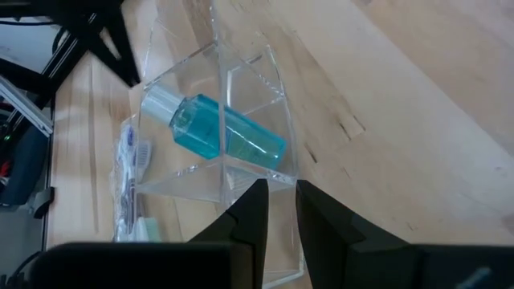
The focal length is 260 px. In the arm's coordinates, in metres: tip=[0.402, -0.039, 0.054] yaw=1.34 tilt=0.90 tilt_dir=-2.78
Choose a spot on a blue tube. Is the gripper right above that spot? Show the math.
Blue tube: pixel (217, 132)
Where the gripper would land: (335, 205)
Gap right in the picture ≈ -0.051 m
Gap up in the picture ≈ 0.042 m
Picture right, in the arm's axes = (cos(yaw), sin(yaw)) = (cos(1.34), sin(1.34)) = (0.229, 0.973)
Picture up, in the arm's axes = (-sin(yaw), cos(yaw)) = (-0.973, 0.229)
Move = gap right × picture right + gap up × picture up = -0.051 × (0.229, 0.973) + 0.042 × (-0.973, 0.229) = (-0.053, -0.040) m
Target = tip + move = (0.402, -0.039) + (-0.053, -0.040) = (0.349, -0.079) m
Length of the move = √((-0.053)² + (-0.040)²) = 0.066 m
Lined up (within 0.02 m)? 0.066 ≥ 0.02, so no
